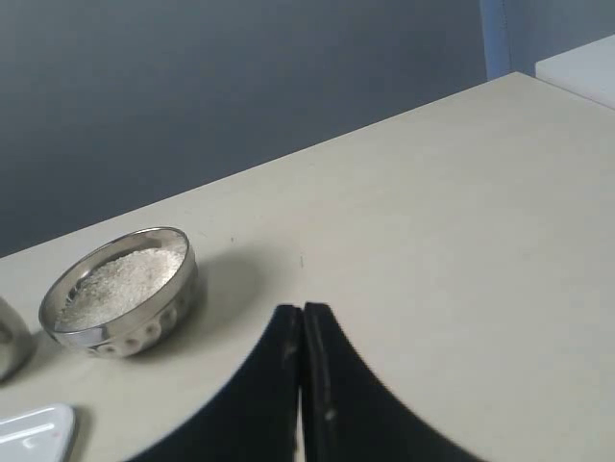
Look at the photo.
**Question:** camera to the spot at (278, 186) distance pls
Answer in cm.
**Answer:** 61.7

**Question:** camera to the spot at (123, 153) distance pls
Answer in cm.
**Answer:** 88.9

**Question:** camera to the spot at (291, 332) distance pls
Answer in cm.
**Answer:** 9.8

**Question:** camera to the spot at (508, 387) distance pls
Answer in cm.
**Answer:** 29.2

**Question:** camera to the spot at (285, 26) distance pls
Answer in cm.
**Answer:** 82.2

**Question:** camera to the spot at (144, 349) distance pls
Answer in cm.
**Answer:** 42.8

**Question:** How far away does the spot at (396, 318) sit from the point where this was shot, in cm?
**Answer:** 36.5

